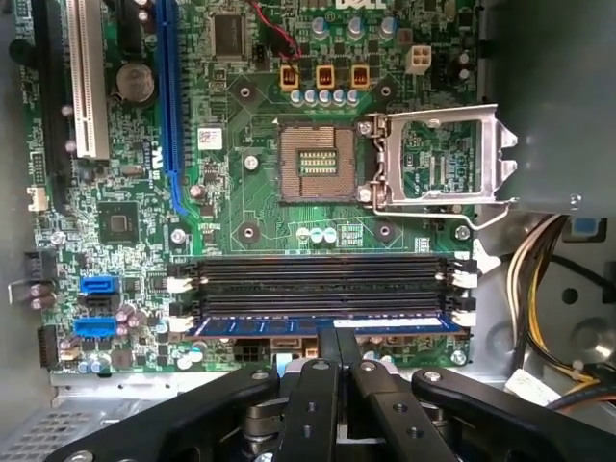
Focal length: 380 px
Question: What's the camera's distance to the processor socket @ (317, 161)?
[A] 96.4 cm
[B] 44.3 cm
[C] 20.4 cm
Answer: [C] 20.4 cm

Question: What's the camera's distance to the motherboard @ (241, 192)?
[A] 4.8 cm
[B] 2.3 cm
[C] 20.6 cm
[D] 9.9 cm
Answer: [C] 20.6 cm

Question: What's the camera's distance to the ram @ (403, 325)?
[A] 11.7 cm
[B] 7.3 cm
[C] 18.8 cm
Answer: [C] 18.8 cm

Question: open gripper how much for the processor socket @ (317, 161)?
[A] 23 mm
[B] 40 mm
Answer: [B] 40 mm

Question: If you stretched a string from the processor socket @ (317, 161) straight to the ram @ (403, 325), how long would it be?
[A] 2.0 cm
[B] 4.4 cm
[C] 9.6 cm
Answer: [C] 9.6 cm

